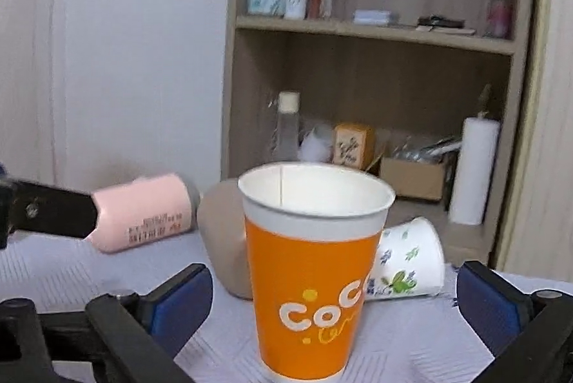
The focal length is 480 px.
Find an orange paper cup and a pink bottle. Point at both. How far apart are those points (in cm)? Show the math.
Orange paper cup: at (314, 220), depth ≈ 24.2 cm
Pink bottle: at (143, 211), depth ≈ 43.1 cm
Difference in the image plane ≈ 17.1 cm
Depth difference = 43.1 − 24.2 = 18.9 cm
Total distance = √(difference in the image plane² + depth difference²) = √(17.1² + 18.9²) = 25.5 cm
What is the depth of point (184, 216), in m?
0.461
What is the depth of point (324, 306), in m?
0.262
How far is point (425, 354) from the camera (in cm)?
33.1
